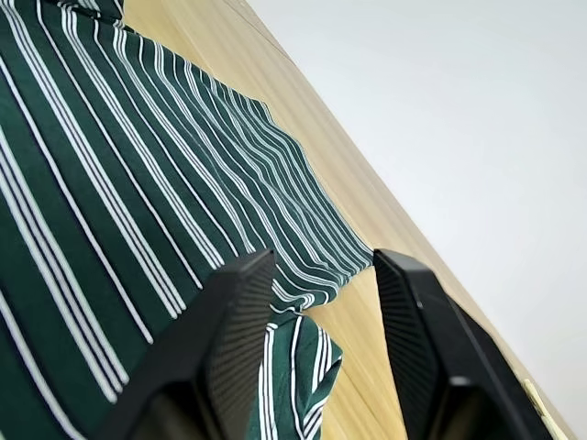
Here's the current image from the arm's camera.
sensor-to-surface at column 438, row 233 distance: 664 millimetres.
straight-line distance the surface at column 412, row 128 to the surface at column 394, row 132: 38 millimetres.
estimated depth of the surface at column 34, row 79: 158 millimetres.
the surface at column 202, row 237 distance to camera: 180 millimetres.
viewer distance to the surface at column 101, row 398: 102 millimetres.
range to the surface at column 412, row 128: 644 millimetres.
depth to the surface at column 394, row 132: 660 millimetres.
